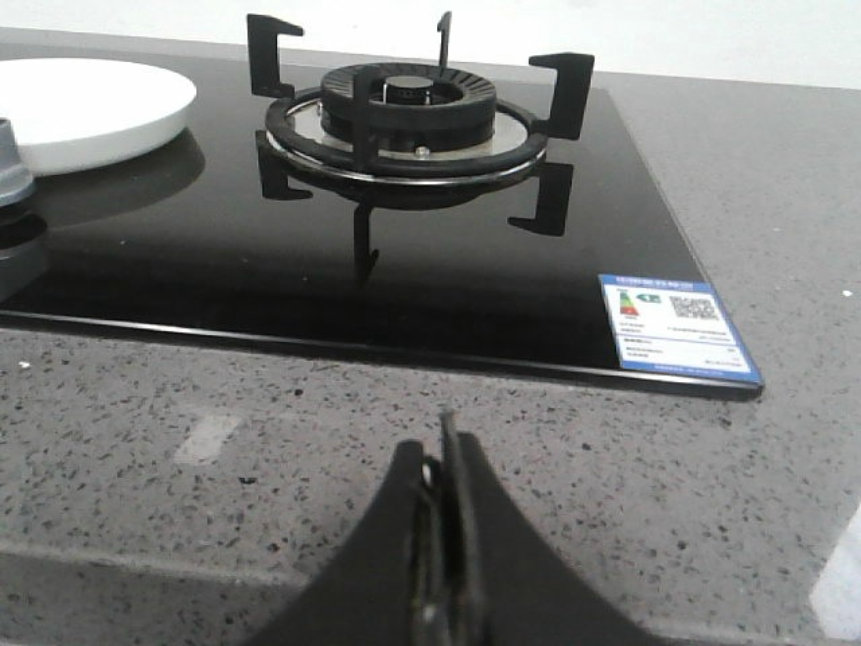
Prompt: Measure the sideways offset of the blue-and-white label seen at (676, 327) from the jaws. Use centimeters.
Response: 8.9 centimeters to the right.

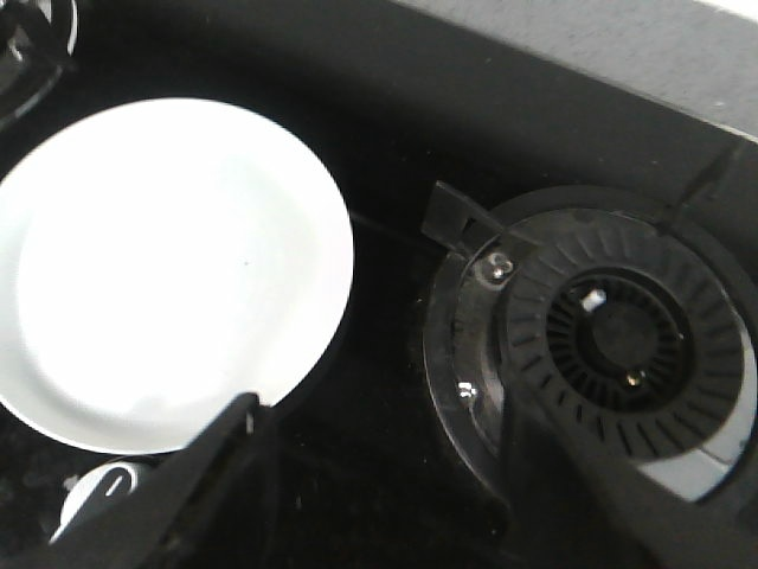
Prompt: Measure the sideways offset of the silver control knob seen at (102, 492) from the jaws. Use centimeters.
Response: 10.8 centimeters to the left.

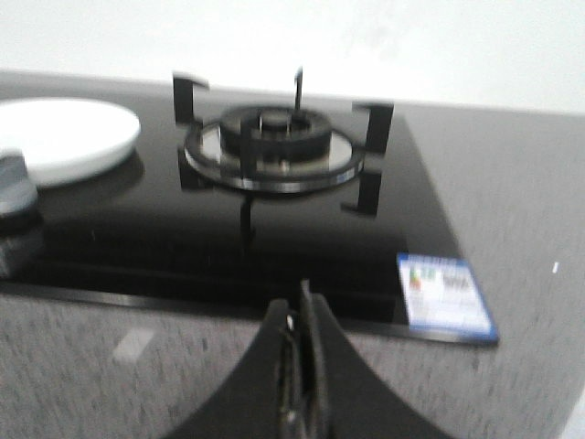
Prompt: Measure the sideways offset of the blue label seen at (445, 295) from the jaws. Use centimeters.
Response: 8.6 centimeters to the right.

